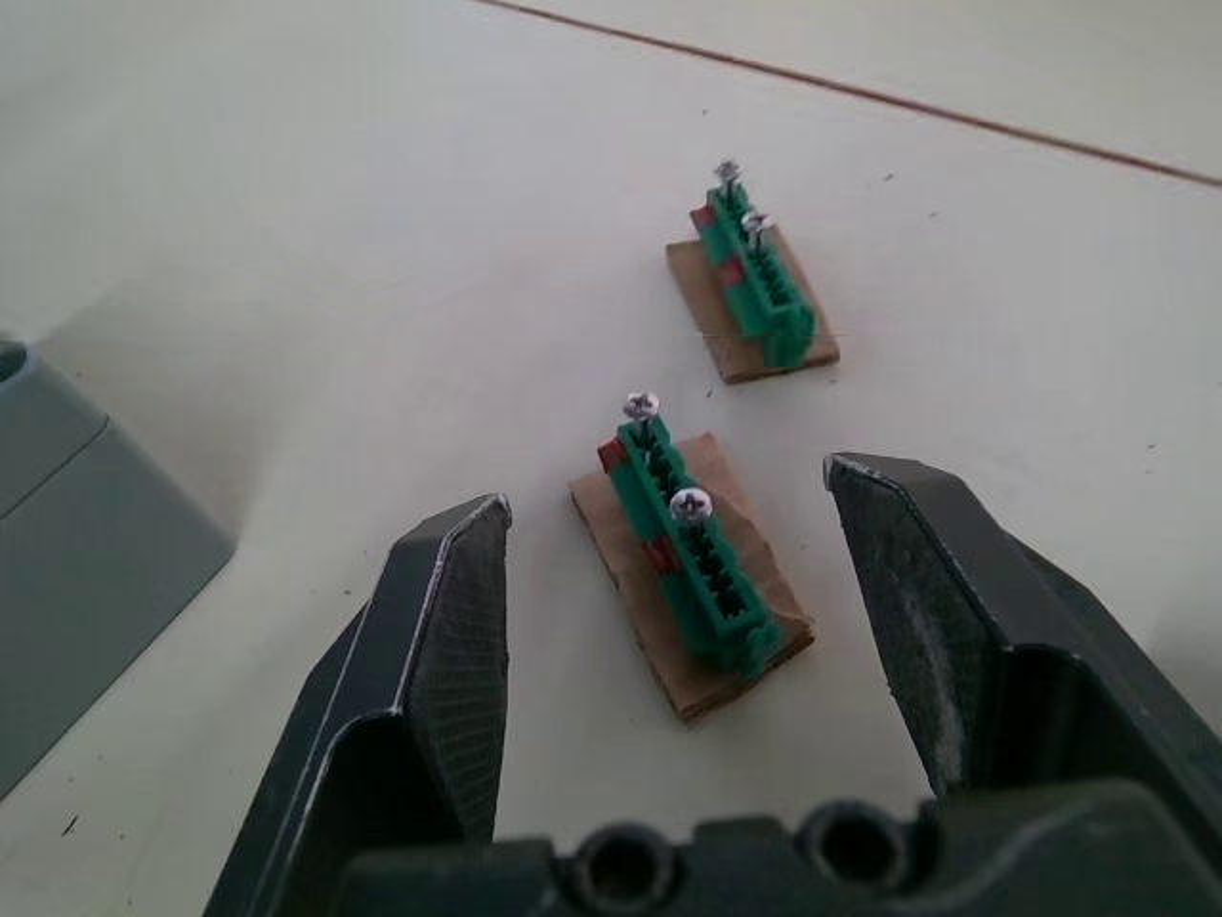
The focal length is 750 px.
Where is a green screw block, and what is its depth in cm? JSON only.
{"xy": [728, 629], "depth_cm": 10.4}
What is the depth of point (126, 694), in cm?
12.6
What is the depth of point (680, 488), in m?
0.116
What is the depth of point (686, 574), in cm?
11.2
